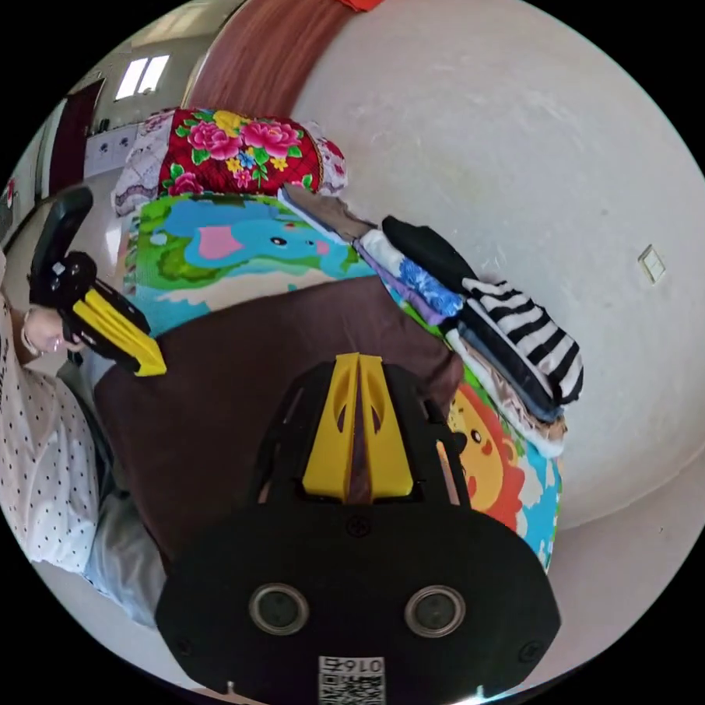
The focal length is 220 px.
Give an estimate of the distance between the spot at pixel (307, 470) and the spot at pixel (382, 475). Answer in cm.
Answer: Roughly 2.4 centimeters.
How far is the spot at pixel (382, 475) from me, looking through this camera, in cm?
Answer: Looks like 6.2 centimeters.
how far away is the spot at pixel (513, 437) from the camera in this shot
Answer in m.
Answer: Looks like 0.563 meters.
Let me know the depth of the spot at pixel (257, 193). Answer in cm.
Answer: About 90.5 centimeters from the camera.
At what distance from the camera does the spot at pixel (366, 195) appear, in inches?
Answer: Around 48.9 inches.
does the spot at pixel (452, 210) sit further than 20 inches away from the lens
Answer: yes
